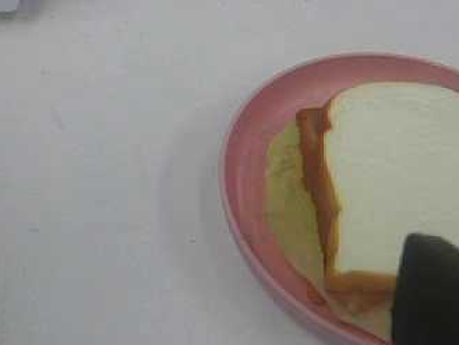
Align with the round pink plate at pixel (254,171): left or right?
Answer: Right
how far forward must the claw go to be level with the round pink plate at pixel (254,171)
Answer: 0.275 m
